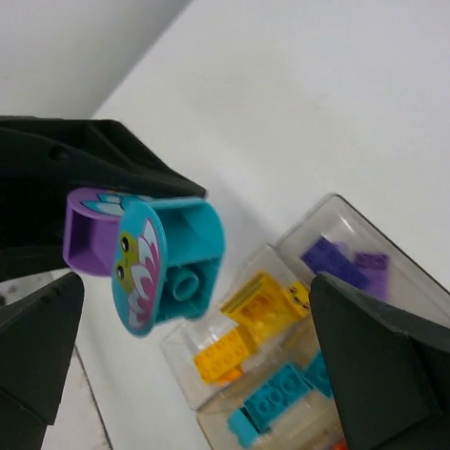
If a finger tracing straight across the picture must touch the lego at 218,361 before the purple brick at 373,264, does it start from the right or left?
1) right
2) left
Answer:
2) left
Rotate this picture by 180°. Which side is the lego at 218,361 on relative to the purple brick at 373,264, right or left?
1) left
2) right
Answer:
2) right
